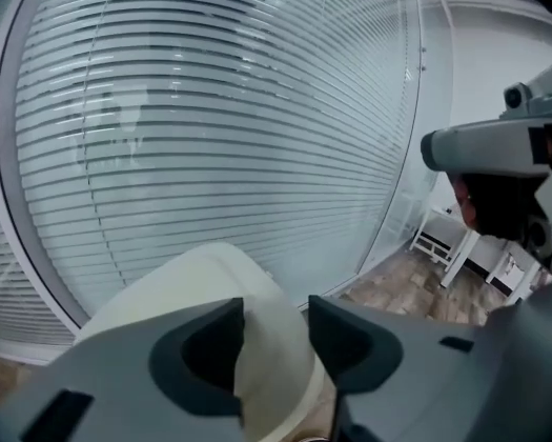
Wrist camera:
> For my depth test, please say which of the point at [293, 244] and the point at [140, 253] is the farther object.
the point at [293, 244]
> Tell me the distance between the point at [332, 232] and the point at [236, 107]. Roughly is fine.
approximately 17 inches
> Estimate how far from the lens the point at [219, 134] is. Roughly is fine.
approximately 8 inches
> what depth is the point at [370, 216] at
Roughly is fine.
approximately 24 inches
